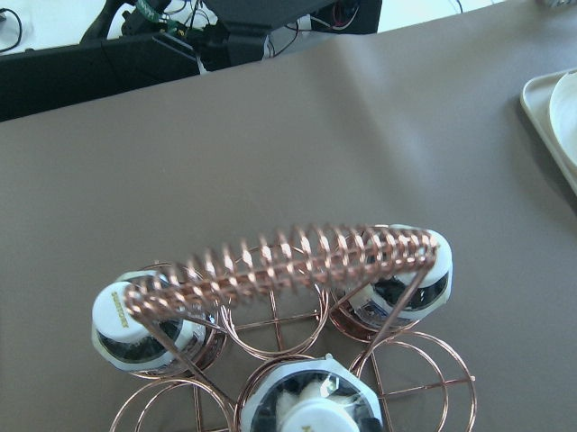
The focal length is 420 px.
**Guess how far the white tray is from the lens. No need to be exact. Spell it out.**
Twenty-one inches.

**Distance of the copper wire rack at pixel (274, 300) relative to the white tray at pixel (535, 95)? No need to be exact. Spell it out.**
Seventeen inches.

